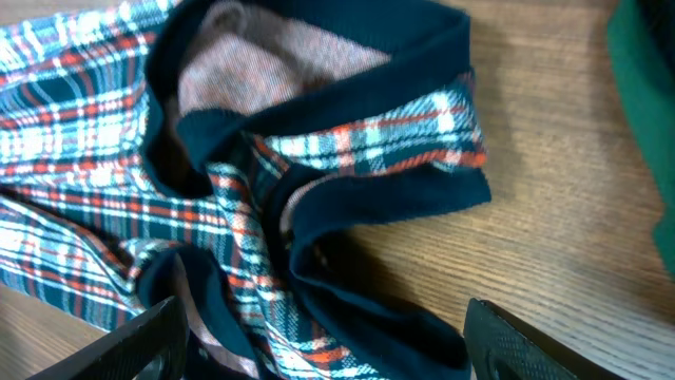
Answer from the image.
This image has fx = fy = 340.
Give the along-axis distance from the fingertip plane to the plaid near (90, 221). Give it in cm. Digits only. 14.4
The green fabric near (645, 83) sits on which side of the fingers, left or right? right
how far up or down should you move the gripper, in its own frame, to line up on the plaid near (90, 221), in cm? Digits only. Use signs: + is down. 5.4
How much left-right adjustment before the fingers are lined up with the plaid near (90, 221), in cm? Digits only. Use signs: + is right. -18.0
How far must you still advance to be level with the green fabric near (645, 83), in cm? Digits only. 5.3
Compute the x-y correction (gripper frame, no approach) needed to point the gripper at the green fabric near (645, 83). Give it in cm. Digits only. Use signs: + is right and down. 10.9, -5.5
